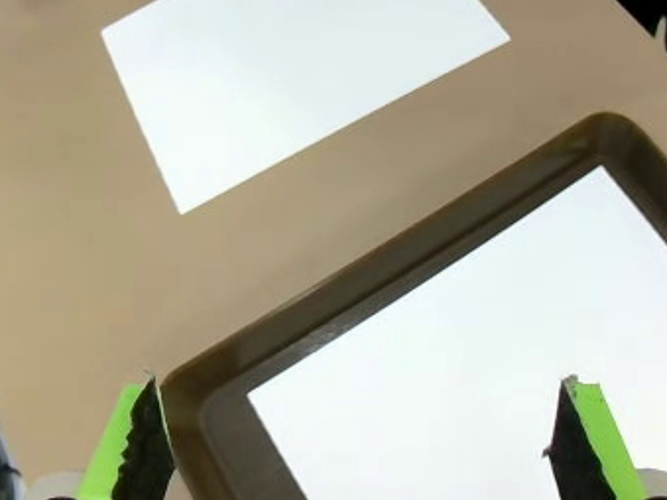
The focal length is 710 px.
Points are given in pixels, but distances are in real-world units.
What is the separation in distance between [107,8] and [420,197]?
1.141 feet

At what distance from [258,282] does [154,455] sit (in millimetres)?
374

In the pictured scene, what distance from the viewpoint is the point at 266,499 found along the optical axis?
44.5cm

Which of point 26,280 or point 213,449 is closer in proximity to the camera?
point 213,449

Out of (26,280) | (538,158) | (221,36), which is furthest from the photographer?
(221,36)

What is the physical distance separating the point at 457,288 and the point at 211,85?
261 mm

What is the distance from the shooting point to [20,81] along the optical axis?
59.9 cm

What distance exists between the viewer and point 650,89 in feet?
1.67

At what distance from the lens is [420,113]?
53.0cm

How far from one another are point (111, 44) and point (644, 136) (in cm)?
45.4

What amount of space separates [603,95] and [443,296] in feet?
0.67

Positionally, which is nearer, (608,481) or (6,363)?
(608,481)

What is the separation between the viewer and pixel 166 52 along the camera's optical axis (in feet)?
1.92

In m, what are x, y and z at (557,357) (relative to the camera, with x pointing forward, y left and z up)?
(0.449, -0.147, -0.073)

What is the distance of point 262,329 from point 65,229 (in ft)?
0.61

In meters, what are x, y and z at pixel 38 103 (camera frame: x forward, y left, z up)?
(0.587, 0.265, 0.126)

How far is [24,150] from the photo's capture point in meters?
0.57

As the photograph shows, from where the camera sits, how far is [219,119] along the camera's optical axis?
1.814ft

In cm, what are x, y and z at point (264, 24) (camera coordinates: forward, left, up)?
(58.0, 6.0, 19.0)

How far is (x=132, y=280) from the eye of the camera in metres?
0.52

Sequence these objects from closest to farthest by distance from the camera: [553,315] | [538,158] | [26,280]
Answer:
[553,315] < [538,158] < [26,280]

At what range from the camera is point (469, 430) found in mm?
443

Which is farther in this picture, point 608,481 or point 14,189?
point 14,189
